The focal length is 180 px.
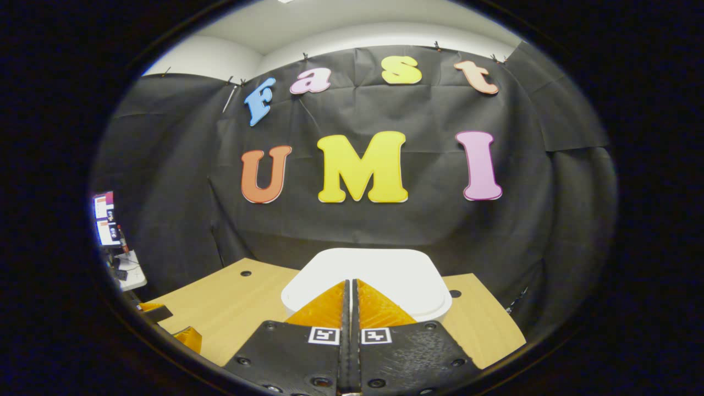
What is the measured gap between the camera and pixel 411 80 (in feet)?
1.900

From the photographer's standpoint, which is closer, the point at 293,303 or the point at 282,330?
the point at 282,330

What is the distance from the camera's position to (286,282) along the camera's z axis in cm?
61.5

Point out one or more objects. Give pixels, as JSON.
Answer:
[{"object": "still-closed bin lid", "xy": [379, 272]}]

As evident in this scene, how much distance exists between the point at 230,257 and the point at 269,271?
37.6 cm

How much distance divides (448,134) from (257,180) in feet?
2.839

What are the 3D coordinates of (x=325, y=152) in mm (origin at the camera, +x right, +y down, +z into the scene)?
(-114, -229, 666)

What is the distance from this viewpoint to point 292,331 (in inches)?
2.41

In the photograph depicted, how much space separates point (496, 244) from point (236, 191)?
1252 mm

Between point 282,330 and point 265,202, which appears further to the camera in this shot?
point 265,202

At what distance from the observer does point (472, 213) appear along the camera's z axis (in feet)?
1.773

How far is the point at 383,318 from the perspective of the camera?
3.37 inches

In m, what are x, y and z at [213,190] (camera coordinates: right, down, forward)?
(-0.827, -0.092, 0.789)

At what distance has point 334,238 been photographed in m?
0.682

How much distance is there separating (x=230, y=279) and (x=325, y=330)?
78.0 centimetres

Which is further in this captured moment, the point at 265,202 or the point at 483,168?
the point at 265,202

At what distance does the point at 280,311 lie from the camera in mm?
428

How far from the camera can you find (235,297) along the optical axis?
0.443 metres
